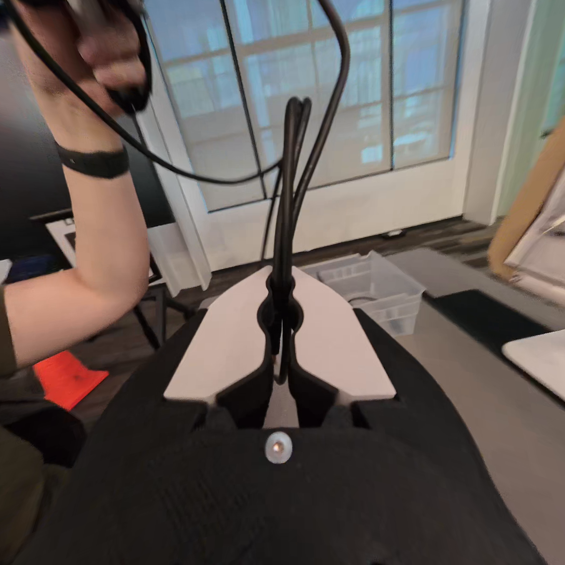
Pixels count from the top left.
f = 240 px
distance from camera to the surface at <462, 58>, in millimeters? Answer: ~2415 mm
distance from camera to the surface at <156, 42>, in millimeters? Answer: ~2180 mm
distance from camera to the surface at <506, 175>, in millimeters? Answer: ~2693 mm
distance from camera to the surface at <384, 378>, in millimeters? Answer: ~69 mm
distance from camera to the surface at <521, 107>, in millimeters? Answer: ~2420 mm
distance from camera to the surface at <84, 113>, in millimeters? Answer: ~221 mm
